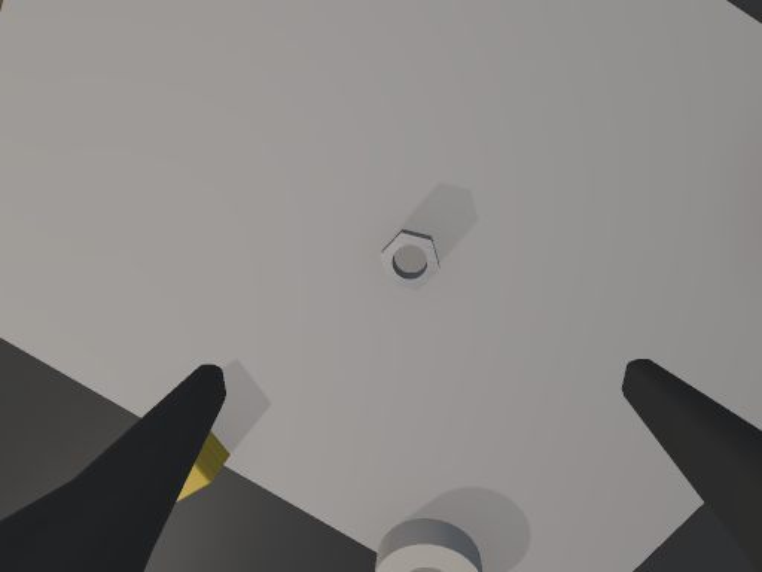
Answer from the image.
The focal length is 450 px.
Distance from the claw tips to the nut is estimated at 11.2 cm.
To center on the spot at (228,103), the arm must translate left.
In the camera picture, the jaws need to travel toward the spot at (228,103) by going up.
